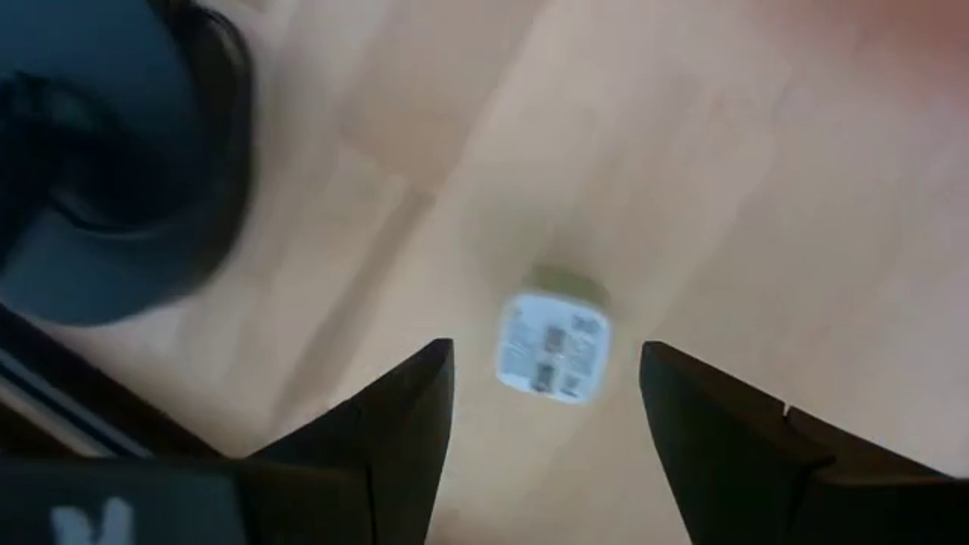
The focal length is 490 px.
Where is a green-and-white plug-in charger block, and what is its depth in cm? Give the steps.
Position in the image: (556, 326)
Endpoints: (503, 320), (608, 347)
Size in pixels = √((608 - 503)² + (347 - 320)²) = 108 px
Real size ≈ 3.2 cm
Distance = focal length · real size / size in pixels = 490 · 3.2 / 108 = 14.5 cm
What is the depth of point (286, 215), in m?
0.195
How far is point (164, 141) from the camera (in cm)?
17.1
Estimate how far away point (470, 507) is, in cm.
20.6
